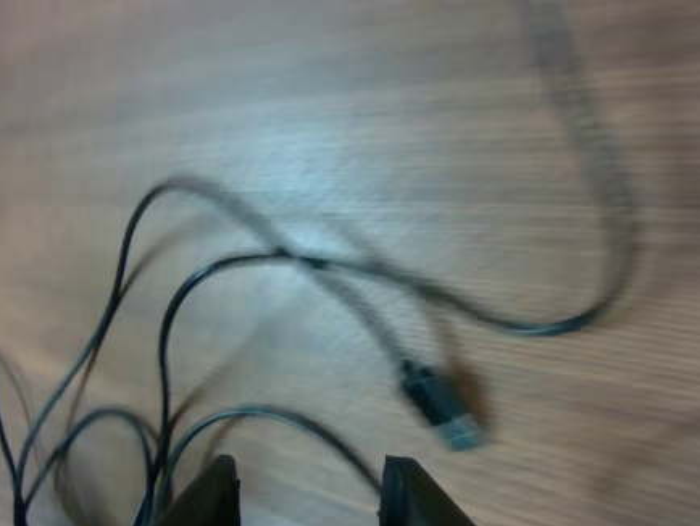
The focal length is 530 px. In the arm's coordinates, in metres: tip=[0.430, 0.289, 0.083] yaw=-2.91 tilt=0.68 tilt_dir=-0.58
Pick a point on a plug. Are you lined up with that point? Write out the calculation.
Plug: at (428, 389)
Going straight down, the gripper lands at: (447, 407)
Gap right in the picture ≈ -0.006 m
Gap up in the picture ≈ 0.005 m
Picture right, in the arm's axes = (cos(yaw), sin(yaw)) = (cos(-2.91), sin(-2.91)) = (-0.973, -0.230)
Picture up, in the arm's axes = (-sin(yaw), cos(yaw)) = (0.230, -0.973)
Move = gap right * picture right + gap up * picture up = -0.006 * (-0.973, -0.230) + 0.005 * (0.230, -0.973) = (0.007, -0.003) m
New position = tip + move = (0.430, 0.289) + (0.007, -0.003) = (0.437, 0.286) m
Length of the move = sqrt(0.007^2 + (-0.003)^2) = 0.008 m
Lined up (within 0.02 m)? 0.008 < 0.02, so yes
